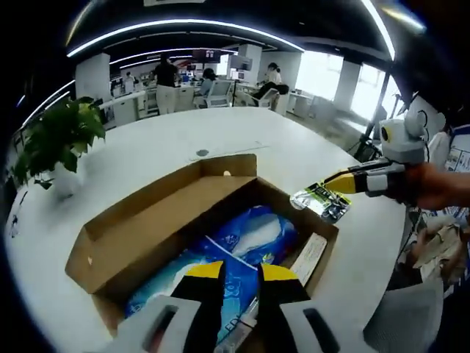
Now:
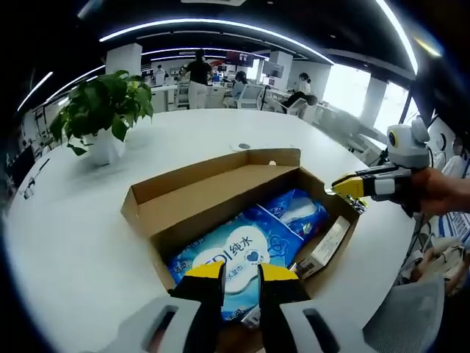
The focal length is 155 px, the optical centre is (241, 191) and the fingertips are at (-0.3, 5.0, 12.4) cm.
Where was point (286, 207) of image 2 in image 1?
[239, 234]
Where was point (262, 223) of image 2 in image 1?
[212, 259]
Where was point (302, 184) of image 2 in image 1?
[263, 197]
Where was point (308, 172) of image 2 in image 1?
[267, 183]
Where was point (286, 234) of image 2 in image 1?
[240, 271]
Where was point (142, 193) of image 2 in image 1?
[97, 229]
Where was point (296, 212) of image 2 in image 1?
[254, 239]
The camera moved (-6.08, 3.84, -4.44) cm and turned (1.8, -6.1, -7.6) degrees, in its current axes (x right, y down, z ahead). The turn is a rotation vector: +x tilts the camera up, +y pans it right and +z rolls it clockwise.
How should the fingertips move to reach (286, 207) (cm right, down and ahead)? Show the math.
Match in image 1: (239, 234)
Lens distortion: small
With the camera's turn undone = (239, 234) rotated by (-1.8, 6.1, 7.6) degrees = (249, 240)
Disparity in x = 249 − 286 = -37 px
Pixels from centre = 249 − 241 = 8 px
Depth = (focal length × move right − pixels from centre × move ahead) ÷ disparity = (155 × (-6.08) − 8 × (-4.44)) ÷ (-37) = (-942.4 − (-35.52)) ÷ (-37) = -906.88 ÷ (-37) = 24.5 cm
Right of the camera = (x − centre x) × depth ÷ focal length = (286 − 241) × 24.5 ÷ 155 = 7.1 cm
Down from the camera = (y − centre y) × depth ÷ focal length = (207 − 191) × 24.5 ÷ 155 = 2.5 cm
From the fingertips = (right, down, depth) − fingertips = (7.1, 2.5, 24.5) − (-0.3, 5.0, 12.4) = (7.4, -2.5, 12.1) cm
Between the fingers? no
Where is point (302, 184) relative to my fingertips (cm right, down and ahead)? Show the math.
Match in image 1: (263, 197)
Lens distortion: too large to triangulate
Estimated depth ≈ 29.2 cm
Right of the camera ≈ 12.1 cm
Down from the camera ≈ -1.4 cm
From the fingertips = (right, down, depth) − fingertips = (12.1, -1.4, 29.2) − (-0.3, 5.0, 12.4) = (12.4, -6.4, 16.8) cm
Between the fingers? no
